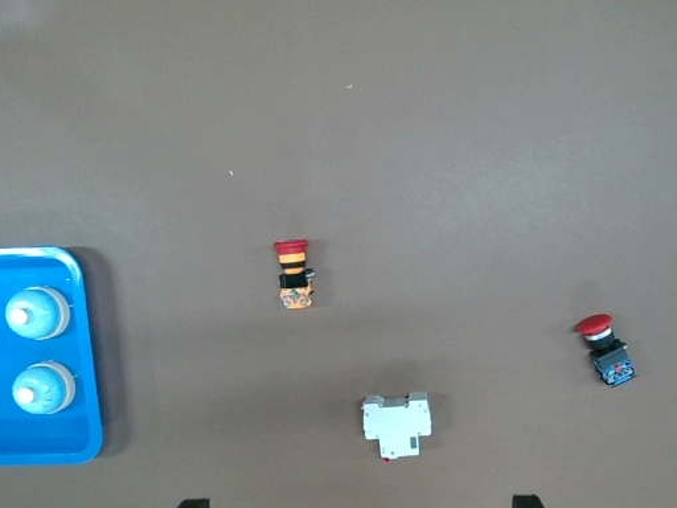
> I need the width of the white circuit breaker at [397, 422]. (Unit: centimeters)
7.6
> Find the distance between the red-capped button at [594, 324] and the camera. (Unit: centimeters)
57.0
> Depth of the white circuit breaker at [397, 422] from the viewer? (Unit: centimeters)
58.8
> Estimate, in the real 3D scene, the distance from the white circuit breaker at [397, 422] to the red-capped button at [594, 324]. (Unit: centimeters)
24.8
